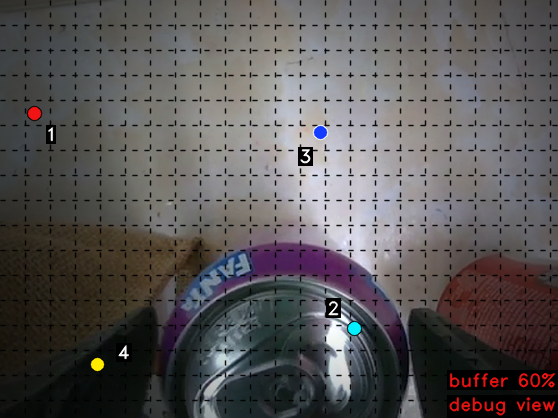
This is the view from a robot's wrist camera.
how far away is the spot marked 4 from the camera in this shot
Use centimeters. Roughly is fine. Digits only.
10
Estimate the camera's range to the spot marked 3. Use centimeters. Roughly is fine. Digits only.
23
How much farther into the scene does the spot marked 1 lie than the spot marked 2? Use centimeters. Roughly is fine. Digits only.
11
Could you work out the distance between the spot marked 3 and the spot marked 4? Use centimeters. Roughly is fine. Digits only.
15
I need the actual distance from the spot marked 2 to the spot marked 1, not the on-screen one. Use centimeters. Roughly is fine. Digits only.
18
